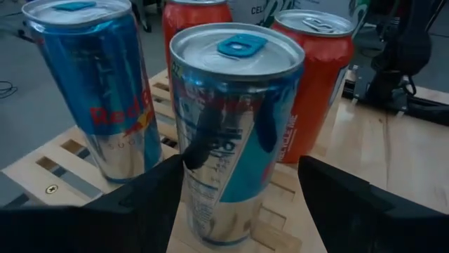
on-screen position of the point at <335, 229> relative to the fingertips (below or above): below
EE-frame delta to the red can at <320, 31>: 4.9 cm right, 6.5 cm up and 5.9 cm forward
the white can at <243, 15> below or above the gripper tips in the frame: above
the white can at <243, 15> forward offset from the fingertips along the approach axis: 19.0 cm
